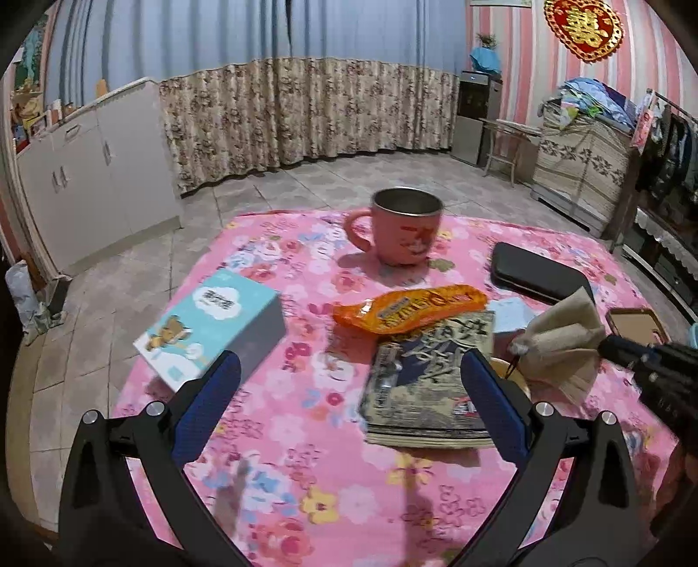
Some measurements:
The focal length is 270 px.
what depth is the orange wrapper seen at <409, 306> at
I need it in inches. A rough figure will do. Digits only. 8
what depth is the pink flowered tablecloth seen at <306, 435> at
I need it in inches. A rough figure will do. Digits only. 6
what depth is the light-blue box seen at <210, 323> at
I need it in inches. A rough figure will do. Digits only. 7
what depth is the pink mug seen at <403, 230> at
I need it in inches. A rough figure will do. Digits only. 10
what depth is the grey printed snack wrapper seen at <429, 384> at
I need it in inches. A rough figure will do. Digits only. 6
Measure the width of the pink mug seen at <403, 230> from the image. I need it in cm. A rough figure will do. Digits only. 8
